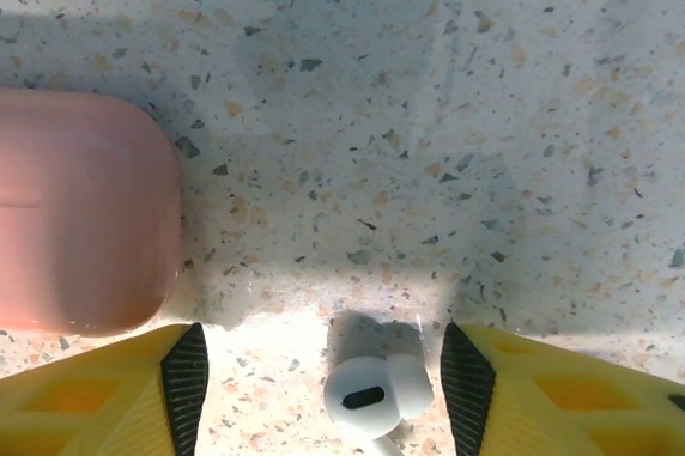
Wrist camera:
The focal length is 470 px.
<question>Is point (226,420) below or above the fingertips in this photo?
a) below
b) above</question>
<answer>a</answer>
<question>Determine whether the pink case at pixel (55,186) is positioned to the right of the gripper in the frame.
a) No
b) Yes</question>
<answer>a</answer>
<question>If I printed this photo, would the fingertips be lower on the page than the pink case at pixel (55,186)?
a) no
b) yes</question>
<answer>b</answer>
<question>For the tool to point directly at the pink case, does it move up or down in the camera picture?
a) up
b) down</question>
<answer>a</answer>
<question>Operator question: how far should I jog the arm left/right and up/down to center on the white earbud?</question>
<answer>0.9 cm right, then 0.5 cm down.</answer>
